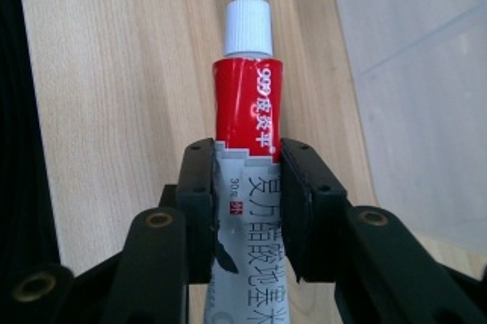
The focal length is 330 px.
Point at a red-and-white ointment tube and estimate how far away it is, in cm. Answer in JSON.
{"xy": [248, 286], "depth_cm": 8.6}
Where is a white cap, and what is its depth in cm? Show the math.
Position in the image: (248, 28)
Opposite edges: (227, 27), (269, 27)
Span in pixels = 269 − 227 = 42 px
Real span ≈ 1.2 cm
Depth = focal length × real span / span in pixels = 330 × 1.2 / 42 = 9.4 cm
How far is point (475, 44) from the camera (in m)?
0.193
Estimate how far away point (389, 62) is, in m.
0.187
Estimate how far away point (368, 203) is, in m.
0.179
